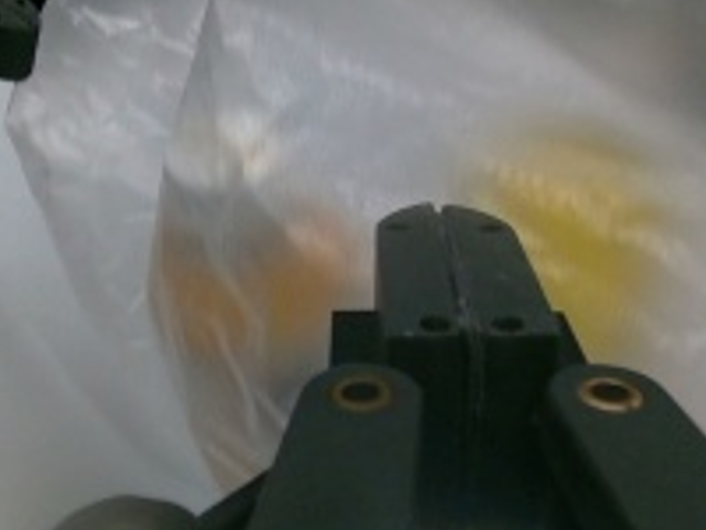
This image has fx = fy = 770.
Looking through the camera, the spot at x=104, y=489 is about 311mm away.
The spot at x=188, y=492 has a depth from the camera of 306mm.
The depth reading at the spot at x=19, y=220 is 418mm.
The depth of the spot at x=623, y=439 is 64mm.
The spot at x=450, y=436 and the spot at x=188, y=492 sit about 248mm from each other.
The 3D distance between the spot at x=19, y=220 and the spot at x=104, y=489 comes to 176mm.
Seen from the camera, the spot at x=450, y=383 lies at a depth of 81mm.
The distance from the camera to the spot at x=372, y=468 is 62mm.
